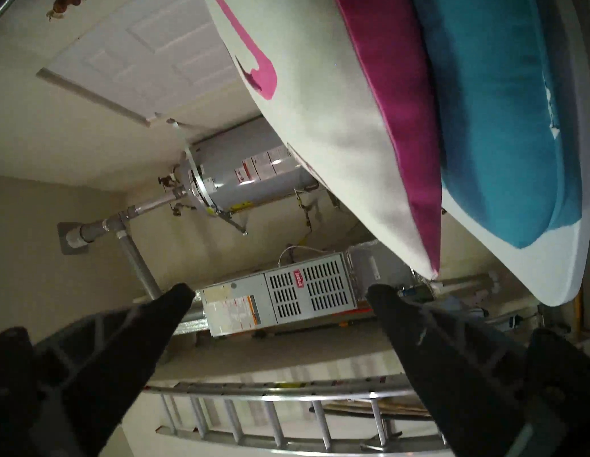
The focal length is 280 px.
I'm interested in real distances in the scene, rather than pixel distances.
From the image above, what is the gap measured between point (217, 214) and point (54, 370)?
7.422ft

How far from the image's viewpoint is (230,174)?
2.008m

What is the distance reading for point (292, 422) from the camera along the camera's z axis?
5.338ft

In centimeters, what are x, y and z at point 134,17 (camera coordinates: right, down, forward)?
(-65.8, -87.6, 95.5)

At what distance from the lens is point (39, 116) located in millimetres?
1245

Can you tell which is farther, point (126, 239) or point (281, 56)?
point (126, 239)

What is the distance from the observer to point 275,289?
5.811ft

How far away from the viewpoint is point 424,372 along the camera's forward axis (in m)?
0.079

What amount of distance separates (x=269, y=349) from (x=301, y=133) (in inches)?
84.20

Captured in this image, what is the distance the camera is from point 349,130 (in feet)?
0.592

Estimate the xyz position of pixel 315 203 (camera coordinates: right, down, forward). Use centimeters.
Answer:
(18.0, -21.6, 236.8)

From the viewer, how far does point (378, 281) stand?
5.927 feet

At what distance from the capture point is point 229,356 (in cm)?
212.9

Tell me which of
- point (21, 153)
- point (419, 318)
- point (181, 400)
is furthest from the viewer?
point (181, 400)

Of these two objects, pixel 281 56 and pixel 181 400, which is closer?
pixel 281 56

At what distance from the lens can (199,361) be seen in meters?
2.164

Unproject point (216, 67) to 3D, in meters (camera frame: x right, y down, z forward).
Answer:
(-0.443, -0.918, 1.480)

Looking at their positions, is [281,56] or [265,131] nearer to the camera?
[281,56]

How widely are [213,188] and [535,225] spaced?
2.062 metres

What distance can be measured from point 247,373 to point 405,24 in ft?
6.592

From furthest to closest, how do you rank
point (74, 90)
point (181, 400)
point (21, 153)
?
point (181, 400)
point (21, 153)
point (74, 90)

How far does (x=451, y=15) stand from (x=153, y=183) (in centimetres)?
306.1

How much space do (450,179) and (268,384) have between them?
1.709 m
